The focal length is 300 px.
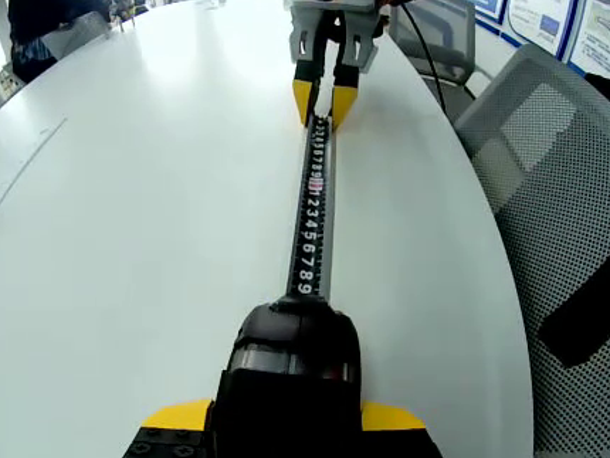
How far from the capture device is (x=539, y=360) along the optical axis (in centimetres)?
17.7

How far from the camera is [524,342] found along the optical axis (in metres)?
0.167

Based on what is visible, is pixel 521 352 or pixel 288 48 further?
pixel 288 48

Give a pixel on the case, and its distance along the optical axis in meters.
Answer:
[288,396], 0.072 meters

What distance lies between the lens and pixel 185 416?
82 mm

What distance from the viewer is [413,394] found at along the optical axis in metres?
0.147

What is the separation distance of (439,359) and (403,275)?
62 millimetres

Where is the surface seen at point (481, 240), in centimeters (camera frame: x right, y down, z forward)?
(14.8, 0.5, 22.2)

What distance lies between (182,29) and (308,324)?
93.5cm

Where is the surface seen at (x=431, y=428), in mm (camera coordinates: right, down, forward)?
(75, 112, 134)

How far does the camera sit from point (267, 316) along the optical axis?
0.088 metres

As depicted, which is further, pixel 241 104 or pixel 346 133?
pixel 241 104

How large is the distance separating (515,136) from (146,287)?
373mm

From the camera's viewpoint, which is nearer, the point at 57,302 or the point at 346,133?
the point at 57,302

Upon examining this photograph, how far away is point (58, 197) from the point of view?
0.244 meters

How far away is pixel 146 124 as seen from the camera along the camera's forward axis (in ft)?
1.056

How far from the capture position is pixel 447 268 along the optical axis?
203mm

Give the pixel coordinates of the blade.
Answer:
(314, 211)
